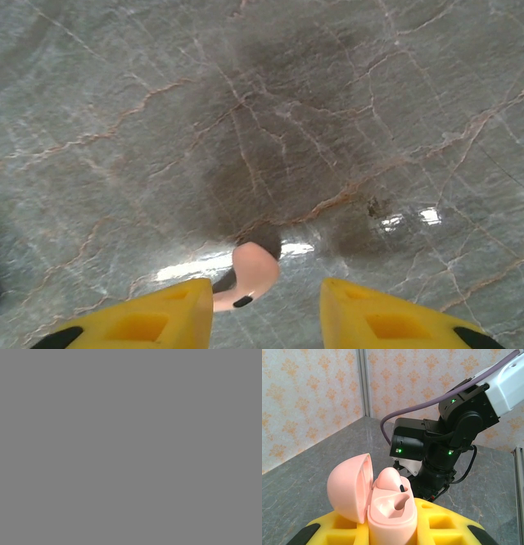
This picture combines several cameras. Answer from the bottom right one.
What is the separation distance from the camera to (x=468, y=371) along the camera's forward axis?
1.918 feet

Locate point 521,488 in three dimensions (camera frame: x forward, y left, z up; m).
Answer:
(0.461, -0.378, -0.119)

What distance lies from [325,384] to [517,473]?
0.772m

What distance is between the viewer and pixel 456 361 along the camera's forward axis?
0.589 meters

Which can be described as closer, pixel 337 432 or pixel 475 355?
pixel 475 355

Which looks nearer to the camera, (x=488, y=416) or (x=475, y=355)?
(x=488, y=416)

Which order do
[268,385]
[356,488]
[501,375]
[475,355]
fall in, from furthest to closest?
[475,355], [268,385], [501,375], [356,488]

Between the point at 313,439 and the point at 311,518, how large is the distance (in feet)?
1.257

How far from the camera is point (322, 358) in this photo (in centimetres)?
61.8

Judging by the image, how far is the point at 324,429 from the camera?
2.351 feet

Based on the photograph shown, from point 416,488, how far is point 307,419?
530 millimetres

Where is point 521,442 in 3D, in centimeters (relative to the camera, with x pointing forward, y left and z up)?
(61.1, -50.1, 1.9)

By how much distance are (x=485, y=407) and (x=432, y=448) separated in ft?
0.337

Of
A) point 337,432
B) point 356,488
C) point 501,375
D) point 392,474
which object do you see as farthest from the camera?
point 337,432

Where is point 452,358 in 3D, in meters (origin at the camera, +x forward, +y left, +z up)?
(0.591, -0.226, 0.331)

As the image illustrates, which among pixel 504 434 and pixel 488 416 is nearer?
pixel 488 416

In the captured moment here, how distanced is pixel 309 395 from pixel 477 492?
26.24 inches

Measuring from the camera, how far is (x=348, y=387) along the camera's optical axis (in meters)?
0.772

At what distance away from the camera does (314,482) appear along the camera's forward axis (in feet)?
1.600

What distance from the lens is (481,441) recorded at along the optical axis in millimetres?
688

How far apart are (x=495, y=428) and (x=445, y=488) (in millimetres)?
451

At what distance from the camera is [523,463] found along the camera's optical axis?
0.545 m

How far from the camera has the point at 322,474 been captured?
0.516 metres
